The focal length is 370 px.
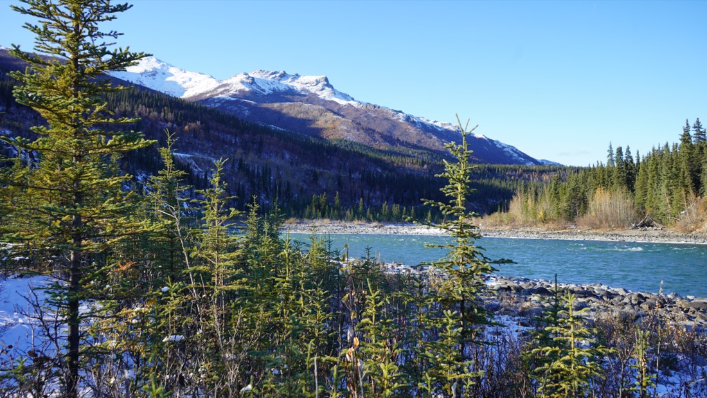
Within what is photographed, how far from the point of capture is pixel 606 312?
12094 mm

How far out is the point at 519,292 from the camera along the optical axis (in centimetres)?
1680

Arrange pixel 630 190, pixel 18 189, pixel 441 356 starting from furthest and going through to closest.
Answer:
pixel 630 190, pixel 18 189, pixel 441 356

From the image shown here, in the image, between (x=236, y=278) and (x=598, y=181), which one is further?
(x=598, y=181)

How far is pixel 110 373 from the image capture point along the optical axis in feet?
11.9

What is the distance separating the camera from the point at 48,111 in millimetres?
5184

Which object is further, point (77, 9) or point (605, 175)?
point (605, 175)

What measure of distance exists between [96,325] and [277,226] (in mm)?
8516

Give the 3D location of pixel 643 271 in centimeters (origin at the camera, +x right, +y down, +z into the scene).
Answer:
(1860, 465, 2373)

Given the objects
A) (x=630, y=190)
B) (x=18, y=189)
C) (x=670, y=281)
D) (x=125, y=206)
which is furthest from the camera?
(x=630, y=190)

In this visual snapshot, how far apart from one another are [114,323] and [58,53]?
3.93m

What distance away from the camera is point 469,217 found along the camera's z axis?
16.7 ft

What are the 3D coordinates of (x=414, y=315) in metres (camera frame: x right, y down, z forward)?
(0.91, 1.74, 5.53)

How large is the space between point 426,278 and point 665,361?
9.55m

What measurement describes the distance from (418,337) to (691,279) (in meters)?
24.3

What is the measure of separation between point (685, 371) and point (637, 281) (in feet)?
57.2

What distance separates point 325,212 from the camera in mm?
79312

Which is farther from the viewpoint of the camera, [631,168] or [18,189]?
[631,168]

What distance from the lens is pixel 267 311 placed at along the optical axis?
19.3 feet

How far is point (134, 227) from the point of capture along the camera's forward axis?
575 centimetres

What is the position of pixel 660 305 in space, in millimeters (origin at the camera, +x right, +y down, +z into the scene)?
(11116, 3841, 13414)

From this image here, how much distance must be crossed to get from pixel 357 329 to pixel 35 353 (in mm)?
3625

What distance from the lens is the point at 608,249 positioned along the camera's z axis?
3625cm
